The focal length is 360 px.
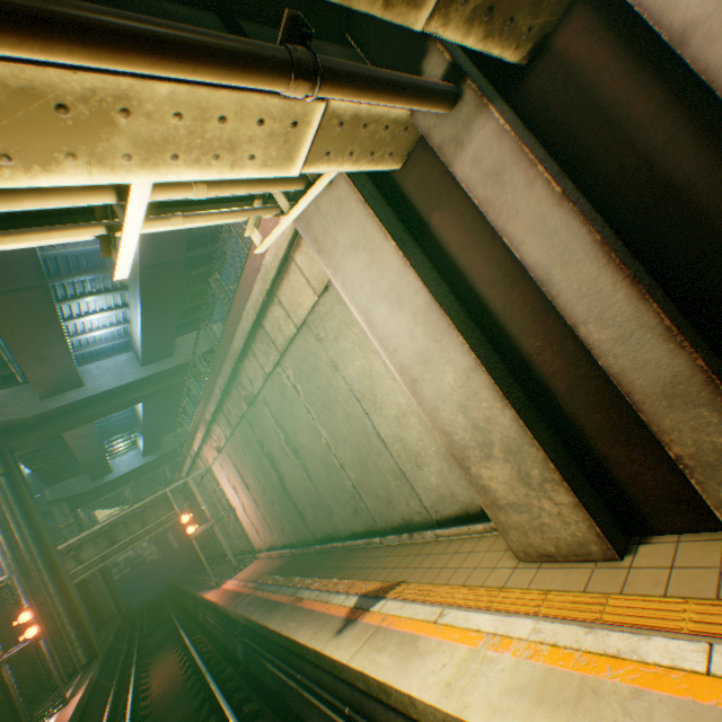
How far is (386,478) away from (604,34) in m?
6.84

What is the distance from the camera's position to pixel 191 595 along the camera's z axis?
74.5 feet

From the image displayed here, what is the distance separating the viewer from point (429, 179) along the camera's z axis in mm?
3900

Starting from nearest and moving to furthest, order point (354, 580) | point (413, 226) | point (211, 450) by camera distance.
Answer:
1. point (413, 226)
2. point (354, 580)
3. point (211, 450)

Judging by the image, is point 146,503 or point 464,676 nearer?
point 464,676

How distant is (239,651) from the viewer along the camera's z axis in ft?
35.1

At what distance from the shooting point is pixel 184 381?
89.3 ft

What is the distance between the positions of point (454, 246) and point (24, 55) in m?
3.47

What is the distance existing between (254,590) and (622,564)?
438 inches

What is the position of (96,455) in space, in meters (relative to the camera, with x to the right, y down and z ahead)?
(-25.35, 9.03, 34.59)

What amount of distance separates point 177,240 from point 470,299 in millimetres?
16286

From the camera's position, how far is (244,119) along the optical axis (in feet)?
8.04

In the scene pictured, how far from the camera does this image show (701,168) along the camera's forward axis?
8.07 feet

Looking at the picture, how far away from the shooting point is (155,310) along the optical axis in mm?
19969

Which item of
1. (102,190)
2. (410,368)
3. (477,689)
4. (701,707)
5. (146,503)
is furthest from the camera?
(146,503)

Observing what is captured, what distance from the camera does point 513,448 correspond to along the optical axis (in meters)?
3.90

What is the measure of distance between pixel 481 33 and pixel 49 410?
27131mm

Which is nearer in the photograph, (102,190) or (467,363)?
(102,190)

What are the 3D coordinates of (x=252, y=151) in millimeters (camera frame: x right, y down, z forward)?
(-819, -1575, 2717)

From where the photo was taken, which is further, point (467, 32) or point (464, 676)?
point (464, 676)

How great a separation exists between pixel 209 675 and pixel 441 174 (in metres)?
12.8

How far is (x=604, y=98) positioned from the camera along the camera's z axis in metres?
2.68

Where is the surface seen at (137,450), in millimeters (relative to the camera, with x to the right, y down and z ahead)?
(-27662, 11079, 44594)
